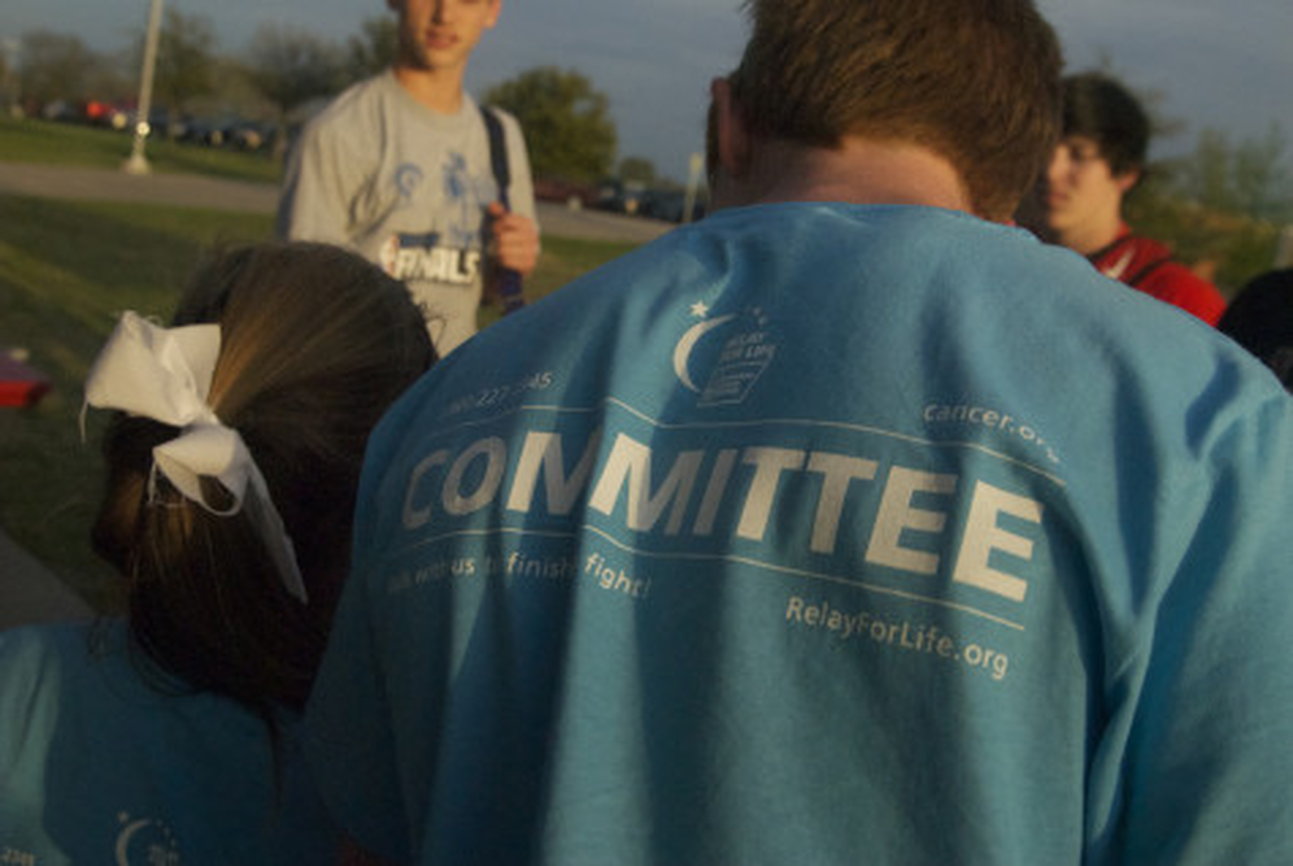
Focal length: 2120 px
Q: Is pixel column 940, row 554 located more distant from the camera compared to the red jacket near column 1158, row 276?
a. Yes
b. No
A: b
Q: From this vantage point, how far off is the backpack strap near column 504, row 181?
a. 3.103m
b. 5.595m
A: a
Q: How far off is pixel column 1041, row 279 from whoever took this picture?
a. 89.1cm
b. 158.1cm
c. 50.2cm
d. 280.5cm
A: b
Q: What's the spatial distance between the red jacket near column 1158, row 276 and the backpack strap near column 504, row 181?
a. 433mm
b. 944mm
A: b
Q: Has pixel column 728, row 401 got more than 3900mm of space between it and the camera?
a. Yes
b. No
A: b
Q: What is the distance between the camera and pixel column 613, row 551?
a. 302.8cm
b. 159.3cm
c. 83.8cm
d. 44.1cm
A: b
